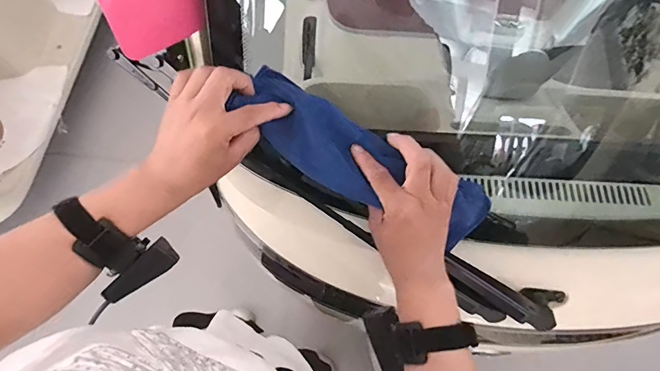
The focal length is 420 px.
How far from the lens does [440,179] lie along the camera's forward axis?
39.9 centimetres

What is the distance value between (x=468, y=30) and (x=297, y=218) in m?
0.388

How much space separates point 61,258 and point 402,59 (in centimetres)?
117.7

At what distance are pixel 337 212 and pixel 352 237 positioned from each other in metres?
0.143

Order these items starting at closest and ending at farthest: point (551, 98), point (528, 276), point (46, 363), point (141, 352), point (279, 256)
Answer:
point (46, 363) → point (141, 352) → point (528, 276) → point (279, 256) → point (551, 98)

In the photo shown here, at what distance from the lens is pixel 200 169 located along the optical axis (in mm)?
390

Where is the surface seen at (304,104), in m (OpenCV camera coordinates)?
(-0.025, -0.081, 0.423)

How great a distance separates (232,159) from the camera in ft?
1.333

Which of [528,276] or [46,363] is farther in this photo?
[528,276]

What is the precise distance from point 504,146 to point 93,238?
2.662 feet

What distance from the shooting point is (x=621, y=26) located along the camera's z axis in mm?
1815

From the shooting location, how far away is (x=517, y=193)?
1.635ft

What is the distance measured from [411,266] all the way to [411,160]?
99 millimetres

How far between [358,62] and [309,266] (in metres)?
0.916

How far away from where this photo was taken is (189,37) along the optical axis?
0.436 meters

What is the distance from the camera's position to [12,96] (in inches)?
56.06

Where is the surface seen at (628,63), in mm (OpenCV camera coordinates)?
(1243, -508, 1768)

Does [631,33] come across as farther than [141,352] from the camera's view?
Yes

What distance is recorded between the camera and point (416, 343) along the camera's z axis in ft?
1.251

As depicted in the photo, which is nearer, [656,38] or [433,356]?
[433,356]

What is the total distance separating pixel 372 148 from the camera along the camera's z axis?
42.5cm

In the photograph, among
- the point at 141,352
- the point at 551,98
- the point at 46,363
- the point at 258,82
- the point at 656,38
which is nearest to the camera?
the point at 46,363

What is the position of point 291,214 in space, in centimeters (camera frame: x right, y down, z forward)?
(-5.9, 4.5, 65.7)
